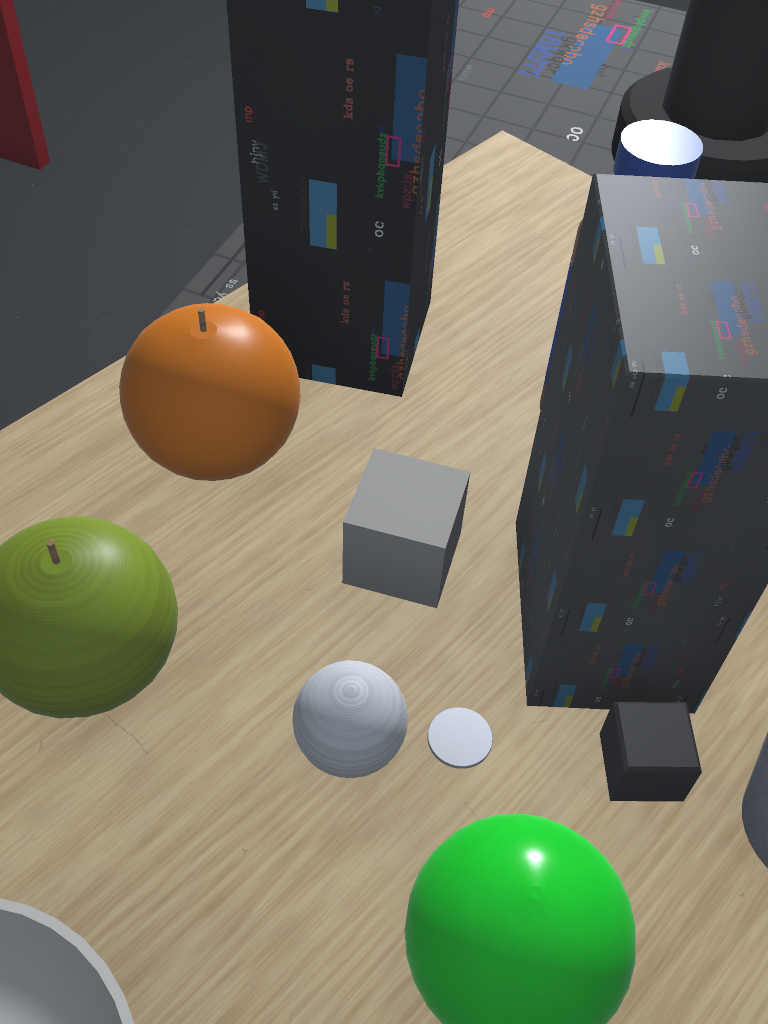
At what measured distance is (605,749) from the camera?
375 millimetres

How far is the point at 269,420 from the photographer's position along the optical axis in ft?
1.370

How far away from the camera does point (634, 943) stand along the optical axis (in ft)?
0.963

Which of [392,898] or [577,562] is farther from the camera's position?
[392,898]

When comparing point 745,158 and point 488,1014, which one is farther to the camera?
point 745,158

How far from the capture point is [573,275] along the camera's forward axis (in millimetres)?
338

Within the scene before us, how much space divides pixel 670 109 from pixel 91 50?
6.185ft

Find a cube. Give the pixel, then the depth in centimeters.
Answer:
(649, 751), 35.3 centimeters

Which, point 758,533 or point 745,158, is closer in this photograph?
point 758,533

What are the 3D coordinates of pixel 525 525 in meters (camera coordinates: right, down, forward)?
(0.056, 0.005, 0.416)

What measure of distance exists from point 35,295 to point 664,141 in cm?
145.8

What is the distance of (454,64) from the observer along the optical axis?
690mm

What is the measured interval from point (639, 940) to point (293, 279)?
290mm

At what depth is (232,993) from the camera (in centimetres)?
32.4

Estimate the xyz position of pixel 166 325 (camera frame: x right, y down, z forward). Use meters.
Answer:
(-0.086, -0.074, 0.417)

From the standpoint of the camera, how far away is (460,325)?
0.525 metres

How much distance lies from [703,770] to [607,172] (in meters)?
0.379

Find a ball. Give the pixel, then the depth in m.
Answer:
[520,926], 0.276 m

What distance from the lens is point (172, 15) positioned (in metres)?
2.262
